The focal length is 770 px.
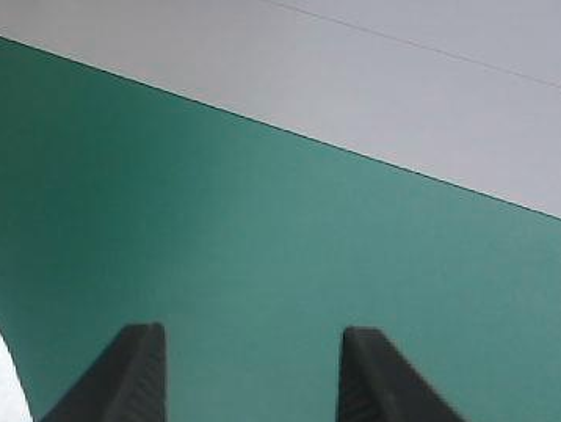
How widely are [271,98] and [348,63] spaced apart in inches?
12.75

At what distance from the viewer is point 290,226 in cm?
67.1

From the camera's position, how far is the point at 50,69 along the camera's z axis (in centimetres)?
75.9

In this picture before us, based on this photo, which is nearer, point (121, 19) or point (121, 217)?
point (121, 217)

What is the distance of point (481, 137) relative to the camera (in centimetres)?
215.0

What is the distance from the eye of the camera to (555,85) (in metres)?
2.401

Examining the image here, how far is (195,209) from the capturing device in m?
0.662

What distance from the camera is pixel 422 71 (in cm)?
233.4

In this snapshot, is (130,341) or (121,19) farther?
(121,19)

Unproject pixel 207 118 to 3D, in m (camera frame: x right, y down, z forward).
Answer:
(-0.071, -0.091, 0.752)

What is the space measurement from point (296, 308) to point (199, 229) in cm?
10.7

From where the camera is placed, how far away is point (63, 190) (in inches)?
25.53

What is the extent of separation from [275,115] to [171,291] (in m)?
1.498

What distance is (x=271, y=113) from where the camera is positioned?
205.7 centimetres

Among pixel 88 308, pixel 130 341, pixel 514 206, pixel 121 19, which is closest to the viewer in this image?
pixel 130 341

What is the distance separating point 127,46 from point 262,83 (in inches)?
15.68

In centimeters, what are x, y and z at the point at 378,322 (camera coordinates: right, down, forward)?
(7.7, 8.7, 61.7)

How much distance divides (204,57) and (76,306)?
1.699 meters

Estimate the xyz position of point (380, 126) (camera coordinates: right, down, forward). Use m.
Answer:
(0.269, -0.230, 2.104)

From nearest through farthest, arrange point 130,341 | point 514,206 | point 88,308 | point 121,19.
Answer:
point 130,341, point 88,308, point 514,206, point 121,19

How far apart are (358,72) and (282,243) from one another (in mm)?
1686

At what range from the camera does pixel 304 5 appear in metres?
2.488

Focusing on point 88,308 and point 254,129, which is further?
point 254,129
